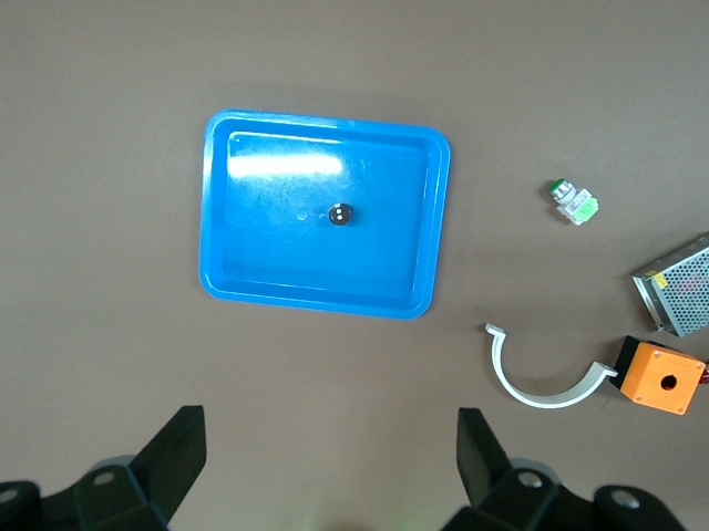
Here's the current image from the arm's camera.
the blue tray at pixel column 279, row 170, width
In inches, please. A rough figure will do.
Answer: 13 in
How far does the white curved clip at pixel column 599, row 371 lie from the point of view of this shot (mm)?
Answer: 619 mm
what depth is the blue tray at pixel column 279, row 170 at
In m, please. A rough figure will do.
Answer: 0.61 m
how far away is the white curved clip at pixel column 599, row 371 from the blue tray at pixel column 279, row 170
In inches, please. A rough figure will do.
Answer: 21 in
